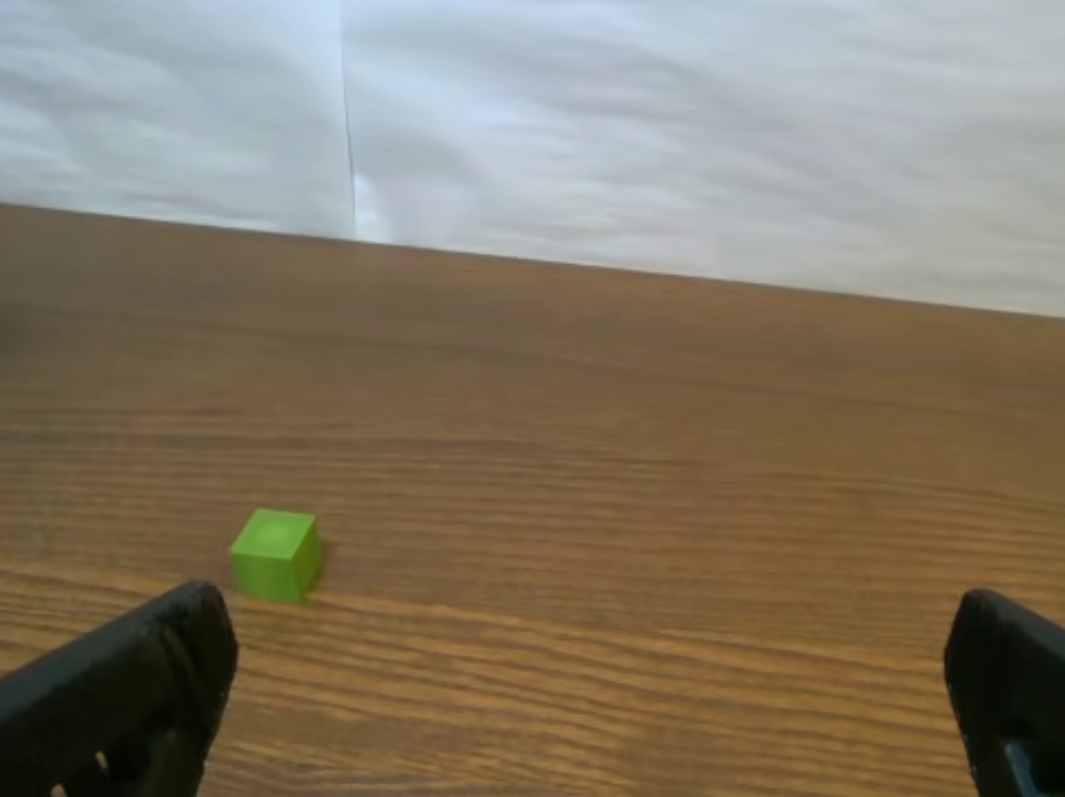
**Question:** Tell me the width of the green cube at 277,554 in the real world. I need it in millimetres. A rough figure will do. Reply in plain English.
**Answer:** Roughly 35 millimeters.

